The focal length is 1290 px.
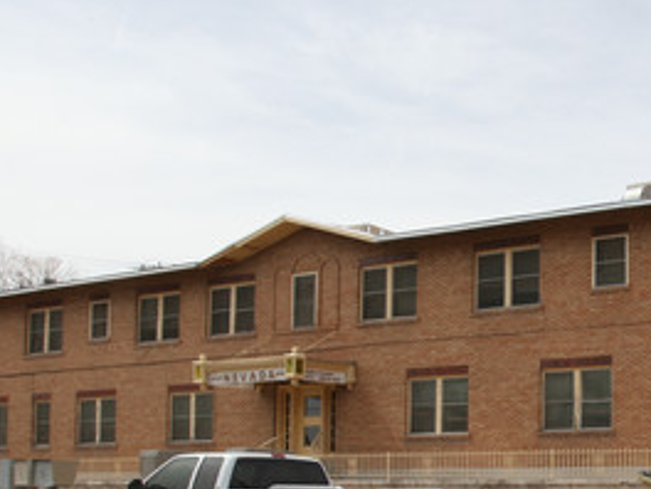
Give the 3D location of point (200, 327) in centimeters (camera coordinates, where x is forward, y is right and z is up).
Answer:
(3525, -333, -225)

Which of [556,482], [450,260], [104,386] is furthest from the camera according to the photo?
[104,386]

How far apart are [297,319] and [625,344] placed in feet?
31.3

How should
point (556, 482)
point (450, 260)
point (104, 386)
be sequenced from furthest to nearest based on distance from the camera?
point (104, 386) → point (450, 260) → point (556, 482)

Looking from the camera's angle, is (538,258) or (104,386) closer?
(538,258)

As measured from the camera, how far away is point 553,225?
2838cm

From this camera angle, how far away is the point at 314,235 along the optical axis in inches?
1305

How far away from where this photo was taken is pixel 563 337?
2780cm

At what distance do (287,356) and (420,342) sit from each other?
3.22 metres

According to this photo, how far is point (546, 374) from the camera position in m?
27.9

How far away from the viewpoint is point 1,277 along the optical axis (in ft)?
225

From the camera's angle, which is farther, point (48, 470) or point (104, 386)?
point (104, 386)

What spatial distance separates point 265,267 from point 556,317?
9.08 metres

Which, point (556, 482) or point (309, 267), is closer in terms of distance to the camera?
point (556, 482)

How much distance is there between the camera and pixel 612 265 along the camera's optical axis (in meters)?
27.4

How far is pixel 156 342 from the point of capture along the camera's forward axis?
36.3 metres

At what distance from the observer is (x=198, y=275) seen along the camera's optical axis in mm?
35562

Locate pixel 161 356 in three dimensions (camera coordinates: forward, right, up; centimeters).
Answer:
(3607, -449, -311)

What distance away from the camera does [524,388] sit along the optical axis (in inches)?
1112

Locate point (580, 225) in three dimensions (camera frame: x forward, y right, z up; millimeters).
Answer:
(27866, 5574, 414)

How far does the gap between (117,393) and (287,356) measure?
7878 millimetres

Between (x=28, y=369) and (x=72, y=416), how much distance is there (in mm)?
2596

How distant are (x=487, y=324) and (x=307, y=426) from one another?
607 centimetres
